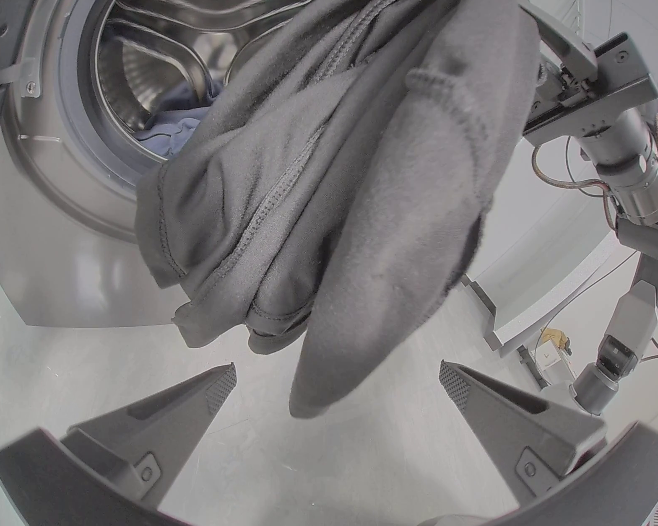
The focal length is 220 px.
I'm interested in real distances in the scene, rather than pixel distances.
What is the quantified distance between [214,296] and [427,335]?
1072mm

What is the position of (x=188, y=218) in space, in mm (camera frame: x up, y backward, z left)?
(21, -94, 69)

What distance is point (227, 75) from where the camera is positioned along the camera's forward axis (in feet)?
1.004

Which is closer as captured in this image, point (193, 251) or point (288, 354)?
point (193, 251)

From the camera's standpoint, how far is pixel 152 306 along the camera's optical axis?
0.315m

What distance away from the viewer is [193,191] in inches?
3.60

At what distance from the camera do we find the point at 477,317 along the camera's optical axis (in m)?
1.697

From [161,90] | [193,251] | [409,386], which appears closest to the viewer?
[193,251]

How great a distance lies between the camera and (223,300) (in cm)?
9.9

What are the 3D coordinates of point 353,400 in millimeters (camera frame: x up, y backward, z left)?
(-361, -515, -62)

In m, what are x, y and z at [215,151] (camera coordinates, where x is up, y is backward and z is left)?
(0.050, -0.085, 0.051)

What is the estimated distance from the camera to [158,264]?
0.369 feet

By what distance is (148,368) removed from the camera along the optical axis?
11.90 inches

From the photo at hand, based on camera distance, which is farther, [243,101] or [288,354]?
[288,354]

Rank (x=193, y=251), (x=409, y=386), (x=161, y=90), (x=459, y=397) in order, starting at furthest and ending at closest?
(x=409, y=386)
(x=161, y=90)
(x=193, y=251)
(x=459, y=397)

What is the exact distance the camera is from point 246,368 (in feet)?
1.391

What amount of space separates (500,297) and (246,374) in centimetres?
266.8

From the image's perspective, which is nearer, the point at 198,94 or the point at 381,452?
the point at 198,94

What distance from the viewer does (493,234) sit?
188.1cm

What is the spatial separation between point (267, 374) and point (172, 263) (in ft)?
1.360

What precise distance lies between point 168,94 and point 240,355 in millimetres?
563

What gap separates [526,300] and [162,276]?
2.154m

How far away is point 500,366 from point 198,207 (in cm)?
200.8
